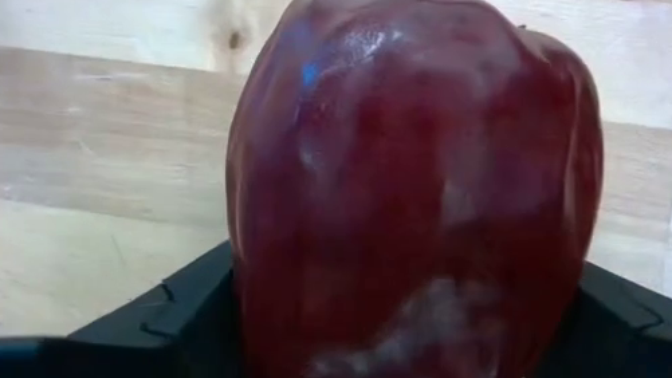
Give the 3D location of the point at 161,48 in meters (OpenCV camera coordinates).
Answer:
(-0.048, -0.039, 0.121)

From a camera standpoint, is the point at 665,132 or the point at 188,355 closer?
the point at 188,355

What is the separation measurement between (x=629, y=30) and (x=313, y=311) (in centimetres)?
11.3

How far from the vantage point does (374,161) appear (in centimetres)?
6.1

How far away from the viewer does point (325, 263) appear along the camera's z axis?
0.063m

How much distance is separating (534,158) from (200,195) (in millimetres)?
89

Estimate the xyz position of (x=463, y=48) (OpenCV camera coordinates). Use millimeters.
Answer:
(18, -20, 62)

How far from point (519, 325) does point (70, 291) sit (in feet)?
0.391

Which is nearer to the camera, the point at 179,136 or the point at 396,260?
the point at 396,260

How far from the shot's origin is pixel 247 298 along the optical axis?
0.069m

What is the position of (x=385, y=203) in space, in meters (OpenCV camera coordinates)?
(0.007, 0.002, 0.061)

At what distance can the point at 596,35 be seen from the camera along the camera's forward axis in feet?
0.373

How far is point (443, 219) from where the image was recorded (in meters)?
0.062

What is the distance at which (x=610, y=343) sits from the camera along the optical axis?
2.58 inches

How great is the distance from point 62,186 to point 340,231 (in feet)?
0.328

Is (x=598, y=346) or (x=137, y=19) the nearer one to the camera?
(x=598, y=346)

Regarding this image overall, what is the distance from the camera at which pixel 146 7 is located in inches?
4.74

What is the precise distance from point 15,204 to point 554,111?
0.456 ft

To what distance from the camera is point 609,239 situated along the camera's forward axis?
0.116 meters

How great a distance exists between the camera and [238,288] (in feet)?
0.242

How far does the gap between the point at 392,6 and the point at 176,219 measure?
0.284 feet
